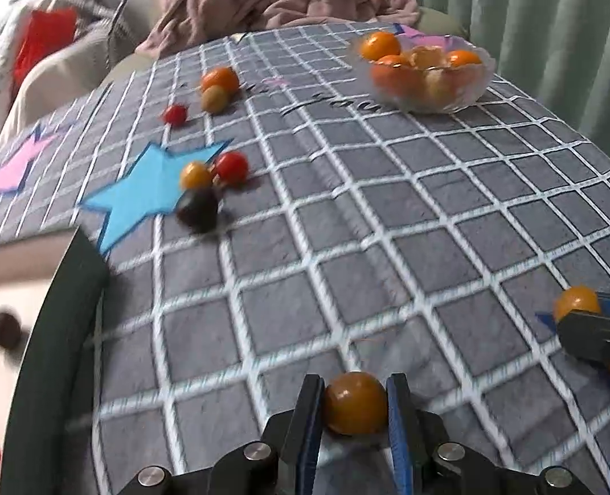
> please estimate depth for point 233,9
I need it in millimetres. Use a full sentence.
The camera depth at point 233,9 is 750 millimetres.
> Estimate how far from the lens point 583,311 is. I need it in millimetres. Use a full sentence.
Point 583,311 appears at a camera distance of 105 millimetres.
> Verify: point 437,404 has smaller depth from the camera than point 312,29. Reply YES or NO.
YES
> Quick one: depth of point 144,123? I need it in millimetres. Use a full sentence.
In this image, the depth of point 144,123 is roughly 320 millimetres.
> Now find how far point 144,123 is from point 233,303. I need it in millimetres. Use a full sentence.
Between point 233,303 and point 144,123, the distance is 262 millimetres.
